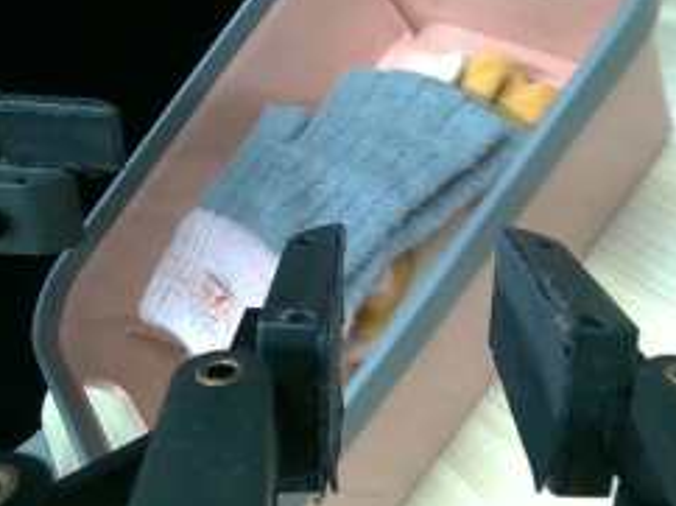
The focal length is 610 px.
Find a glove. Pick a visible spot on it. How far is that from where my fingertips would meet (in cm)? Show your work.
Where the fingertips would meet: at (407, 264), depth ≈ 11.2 cm
Glove: at (384, 166), depth ≈ 24.0 cm
Ahead = object depth - fingertip depth = 24.0 - 11.2 = 12.8 cm
Right of the fingertips ≈ 0.1 cm
Down from the fingertips ≈ -3.1 cm
Straight-line distance = sqrt(ahead^2 + right^2 + down^2) = sqrt(12.8^2 + 0.1^2 + (-3.1)^2) = 13.2 cm
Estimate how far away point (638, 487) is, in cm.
6.6
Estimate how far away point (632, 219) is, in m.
0.243
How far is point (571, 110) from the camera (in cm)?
17.7
